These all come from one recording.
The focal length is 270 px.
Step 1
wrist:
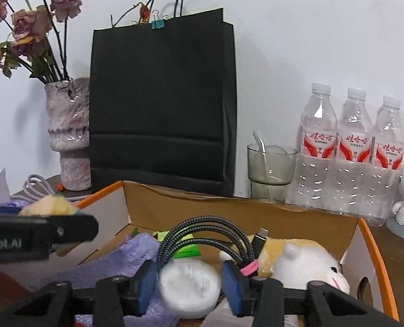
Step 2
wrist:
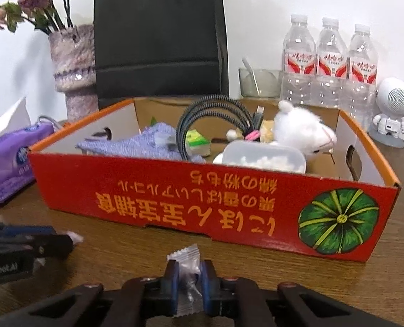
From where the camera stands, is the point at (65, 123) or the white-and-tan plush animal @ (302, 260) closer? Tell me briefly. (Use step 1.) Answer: The white-and-tan plush animal @ (302, 260) is in front.
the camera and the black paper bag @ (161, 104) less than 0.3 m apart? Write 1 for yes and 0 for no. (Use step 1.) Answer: 0
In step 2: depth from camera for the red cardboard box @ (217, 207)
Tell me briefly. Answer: 0.189 m, roughly.
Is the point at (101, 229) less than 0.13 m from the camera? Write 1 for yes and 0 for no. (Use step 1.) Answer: 0
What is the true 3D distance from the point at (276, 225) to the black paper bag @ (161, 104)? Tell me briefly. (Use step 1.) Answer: Best guess: 0.247 m.
